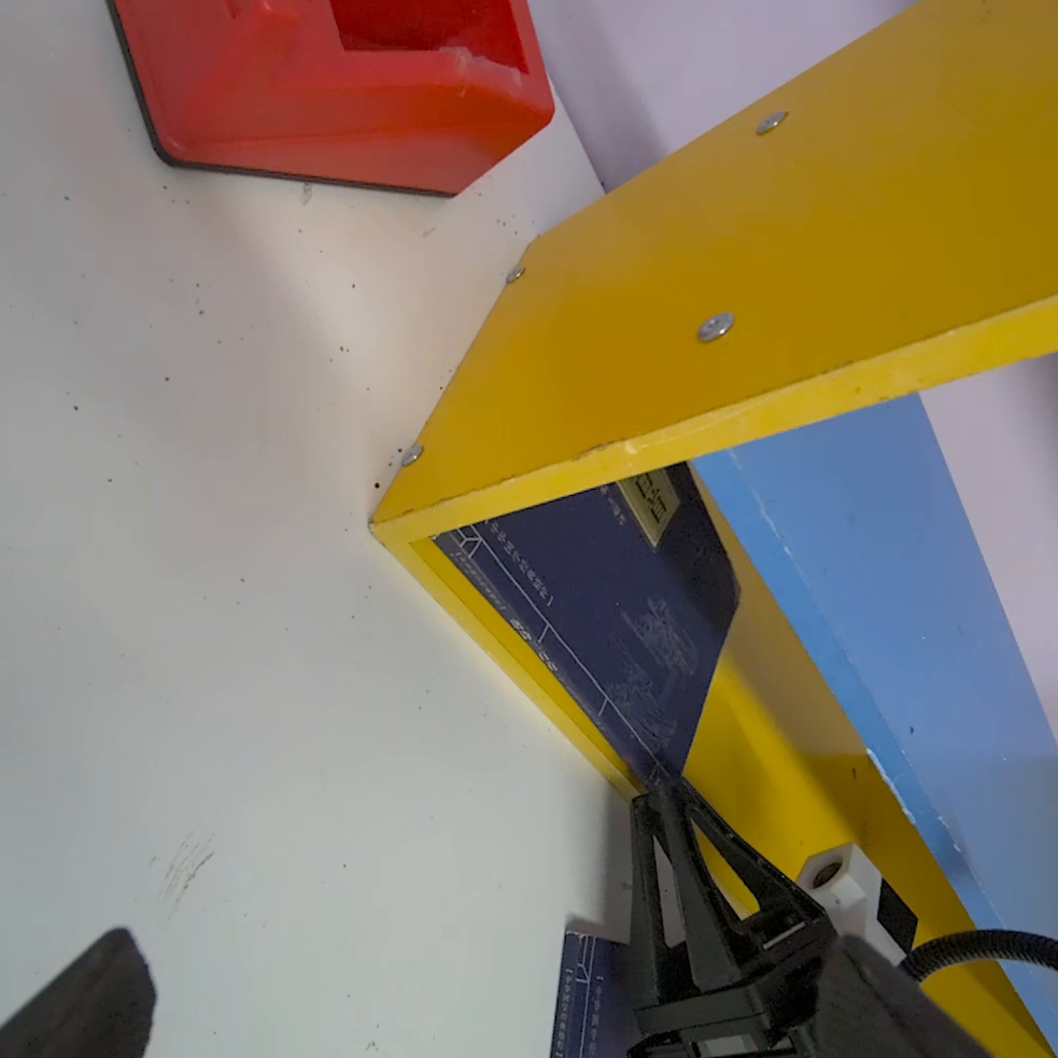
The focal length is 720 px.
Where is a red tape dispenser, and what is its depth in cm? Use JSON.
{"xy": [332, 50], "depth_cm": 23.5}
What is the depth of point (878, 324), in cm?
17.2
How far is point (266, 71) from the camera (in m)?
0.223
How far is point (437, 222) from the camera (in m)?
0.348
